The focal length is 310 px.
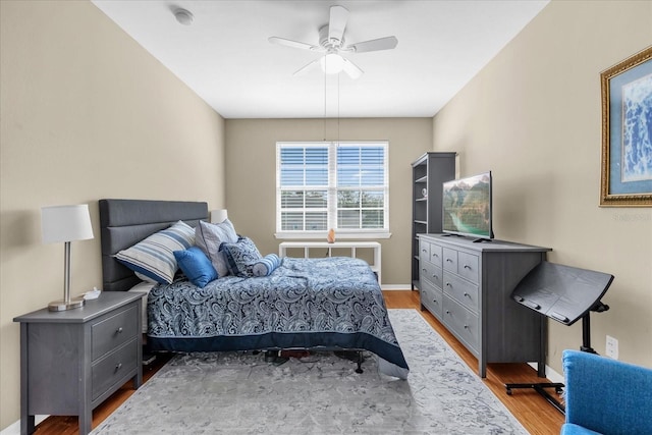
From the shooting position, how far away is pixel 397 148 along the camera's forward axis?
4.97 meters

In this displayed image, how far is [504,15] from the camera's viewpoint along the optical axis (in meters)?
2.40

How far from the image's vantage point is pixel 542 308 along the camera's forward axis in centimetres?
191

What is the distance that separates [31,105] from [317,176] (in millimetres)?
3651

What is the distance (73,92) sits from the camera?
211cm

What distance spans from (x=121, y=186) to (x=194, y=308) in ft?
4.03

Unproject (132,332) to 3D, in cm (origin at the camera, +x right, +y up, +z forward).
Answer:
(-131, -78, 208)

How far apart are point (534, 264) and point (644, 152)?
996 millimetres

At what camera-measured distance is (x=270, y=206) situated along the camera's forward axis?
5.03m

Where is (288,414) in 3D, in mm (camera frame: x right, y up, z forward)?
(-228, -1208, 1876)

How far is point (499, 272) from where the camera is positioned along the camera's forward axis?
2312 millimetres

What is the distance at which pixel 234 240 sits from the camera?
3.24 meters

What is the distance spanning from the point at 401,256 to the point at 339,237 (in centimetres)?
105

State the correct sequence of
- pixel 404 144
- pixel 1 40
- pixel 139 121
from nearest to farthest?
pixel 1 40 < pixel 139 121 < pixel 404 144

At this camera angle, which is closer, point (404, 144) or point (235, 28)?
point (235, 28)

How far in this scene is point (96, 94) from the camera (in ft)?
7.59

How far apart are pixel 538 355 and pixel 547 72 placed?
2.13 metres

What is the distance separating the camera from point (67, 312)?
68.3 inches

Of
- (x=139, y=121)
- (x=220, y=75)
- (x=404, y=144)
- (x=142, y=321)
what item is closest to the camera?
(x=142, y=321)

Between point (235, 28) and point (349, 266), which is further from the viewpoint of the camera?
point (349, 266)

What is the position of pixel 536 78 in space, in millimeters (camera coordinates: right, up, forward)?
(1676, 1104, 2434)

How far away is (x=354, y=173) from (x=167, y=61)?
2.98 meters

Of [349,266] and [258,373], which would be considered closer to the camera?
[258,373]
